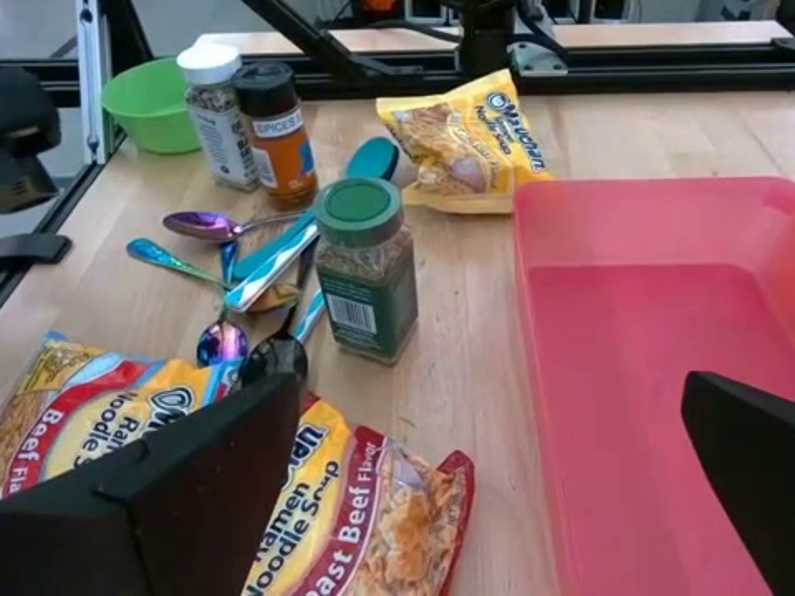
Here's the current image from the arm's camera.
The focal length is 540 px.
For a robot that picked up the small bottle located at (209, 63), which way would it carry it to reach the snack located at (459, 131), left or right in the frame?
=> Right.
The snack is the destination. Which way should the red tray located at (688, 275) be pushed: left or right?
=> Left.
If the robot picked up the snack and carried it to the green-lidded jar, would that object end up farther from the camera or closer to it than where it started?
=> Closer.
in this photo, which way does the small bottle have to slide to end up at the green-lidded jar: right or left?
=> Right.
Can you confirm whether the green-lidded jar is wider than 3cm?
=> Yep.
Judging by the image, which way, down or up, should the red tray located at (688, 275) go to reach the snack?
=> Up.
